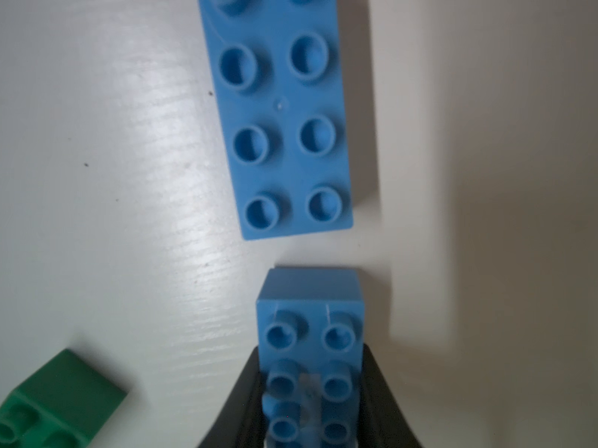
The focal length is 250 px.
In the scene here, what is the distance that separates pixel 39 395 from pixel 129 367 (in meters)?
0.026

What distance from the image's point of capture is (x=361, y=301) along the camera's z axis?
0.073 meters

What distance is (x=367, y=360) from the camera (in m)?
0.084

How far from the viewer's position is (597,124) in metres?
0.079

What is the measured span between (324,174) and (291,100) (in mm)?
19

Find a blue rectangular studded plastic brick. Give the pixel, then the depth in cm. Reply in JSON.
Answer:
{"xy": [308, 342], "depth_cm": 7.6}

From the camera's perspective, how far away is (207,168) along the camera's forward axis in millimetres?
86

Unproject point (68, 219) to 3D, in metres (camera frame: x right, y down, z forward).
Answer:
(-0.082, -0.001, 0.092)

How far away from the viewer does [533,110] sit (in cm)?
7.8

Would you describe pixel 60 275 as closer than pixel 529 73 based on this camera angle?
No

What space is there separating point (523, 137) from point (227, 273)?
0.111 m

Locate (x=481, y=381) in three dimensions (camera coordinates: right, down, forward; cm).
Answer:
(7.9, 6.4, 10.7)

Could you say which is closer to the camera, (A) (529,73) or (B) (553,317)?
(A) (529,73)

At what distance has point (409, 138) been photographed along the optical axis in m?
0.082

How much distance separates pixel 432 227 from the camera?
90 millimetres

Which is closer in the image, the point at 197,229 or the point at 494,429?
the point at 197,229

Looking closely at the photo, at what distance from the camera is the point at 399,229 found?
3.55 inches
